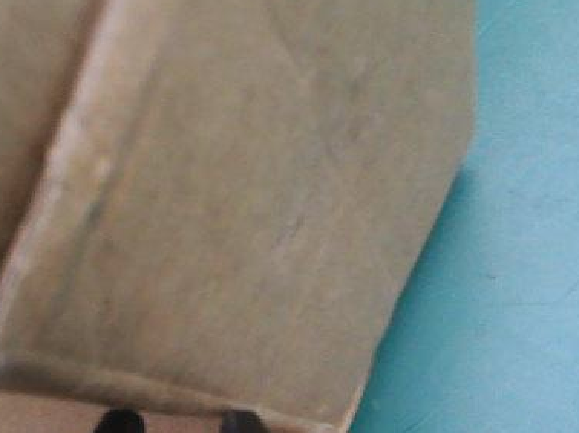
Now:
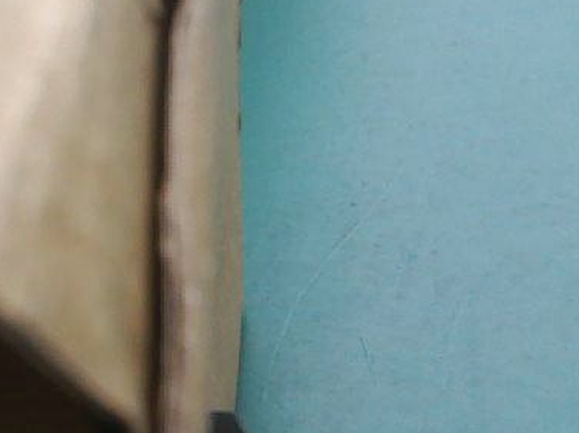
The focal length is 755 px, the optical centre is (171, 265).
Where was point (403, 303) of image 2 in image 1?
out of view
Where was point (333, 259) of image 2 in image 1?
out of view
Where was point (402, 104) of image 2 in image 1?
out of view
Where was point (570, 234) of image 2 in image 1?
out of view
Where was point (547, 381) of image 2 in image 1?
out of view
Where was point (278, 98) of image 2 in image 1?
out of view
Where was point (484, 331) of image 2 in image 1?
out of view
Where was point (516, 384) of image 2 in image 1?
out of view
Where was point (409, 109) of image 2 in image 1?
out of view
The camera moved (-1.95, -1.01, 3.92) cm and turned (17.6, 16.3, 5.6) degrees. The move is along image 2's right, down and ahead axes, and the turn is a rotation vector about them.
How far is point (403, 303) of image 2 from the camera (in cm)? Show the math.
Match in image 1: out of view, so can't triangulate
Estimated depth ≈ 24.4 cm
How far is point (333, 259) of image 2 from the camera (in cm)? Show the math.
Match in image 1: out of view, so can't triangulate
Estimated depth ≈ 25.5 cm
